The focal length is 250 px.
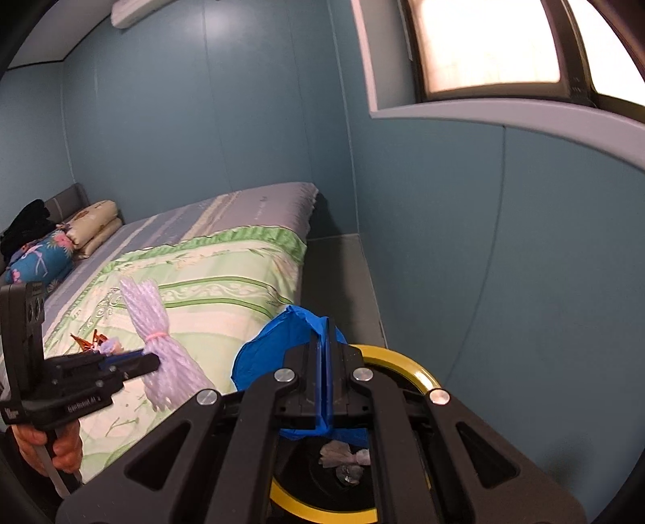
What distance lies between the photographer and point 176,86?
120.0 cm

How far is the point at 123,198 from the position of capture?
1.631 metres

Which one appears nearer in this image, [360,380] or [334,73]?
[360,380]

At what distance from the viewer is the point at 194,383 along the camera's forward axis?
18.5 cm

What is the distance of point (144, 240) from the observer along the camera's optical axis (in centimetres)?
120.7

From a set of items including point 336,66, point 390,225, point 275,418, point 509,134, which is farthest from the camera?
point 336,66

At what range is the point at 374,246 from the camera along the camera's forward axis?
113.2 centimetres

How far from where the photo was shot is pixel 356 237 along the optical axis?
1785mm

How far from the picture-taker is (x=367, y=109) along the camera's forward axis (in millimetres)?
760

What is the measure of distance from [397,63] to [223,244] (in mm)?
857

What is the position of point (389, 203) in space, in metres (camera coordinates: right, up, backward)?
(0.200, 0.173, -0.699)

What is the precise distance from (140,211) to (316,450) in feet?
7.238

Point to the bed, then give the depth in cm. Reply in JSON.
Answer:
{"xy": [226, 278], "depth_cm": 60.5}

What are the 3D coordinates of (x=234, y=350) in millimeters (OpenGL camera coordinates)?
(-164, -164, -424)

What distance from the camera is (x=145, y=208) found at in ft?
5.583

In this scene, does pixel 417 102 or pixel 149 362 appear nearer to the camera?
pixel 149 362

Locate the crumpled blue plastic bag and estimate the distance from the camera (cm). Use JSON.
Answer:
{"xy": [274, 343], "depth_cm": 12.6}

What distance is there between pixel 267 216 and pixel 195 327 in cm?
69.6

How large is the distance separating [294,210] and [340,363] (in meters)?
1.125
